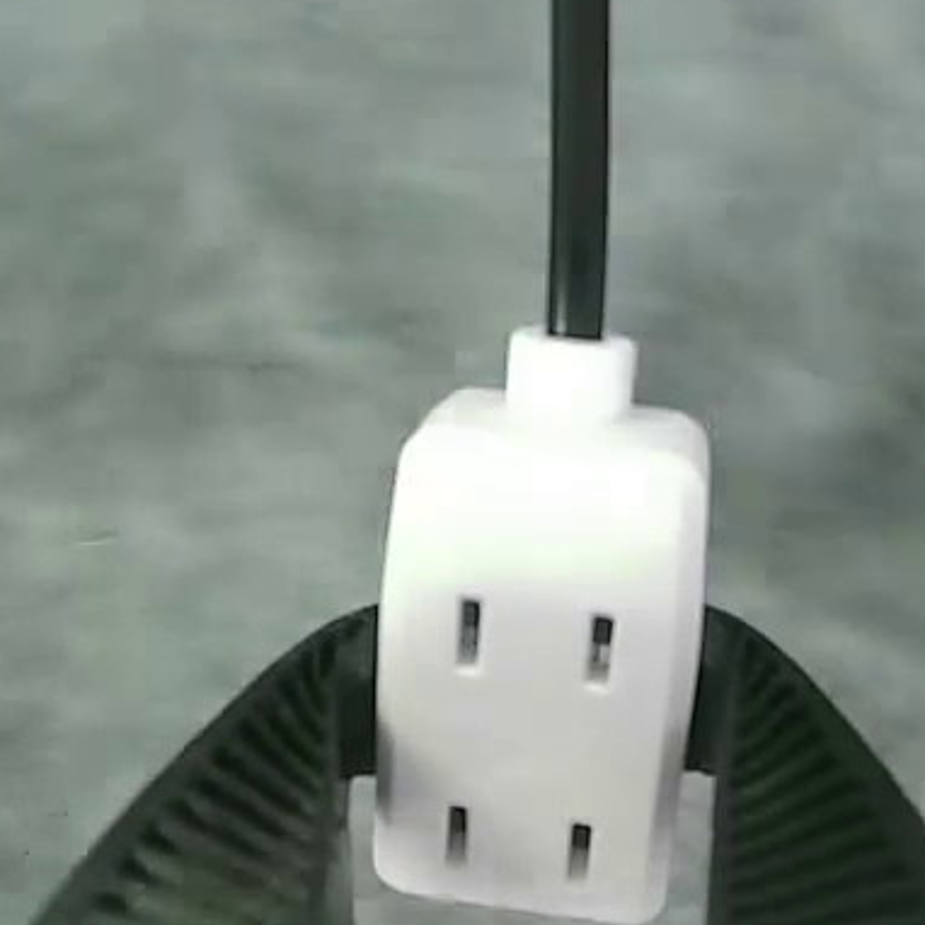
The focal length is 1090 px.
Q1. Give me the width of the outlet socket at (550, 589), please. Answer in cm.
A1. About 3.1cm across.

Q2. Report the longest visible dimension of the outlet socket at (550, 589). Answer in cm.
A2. About 5.8cm.

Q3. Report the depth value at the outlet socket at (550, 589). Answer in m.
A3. Maybe 0.102m.

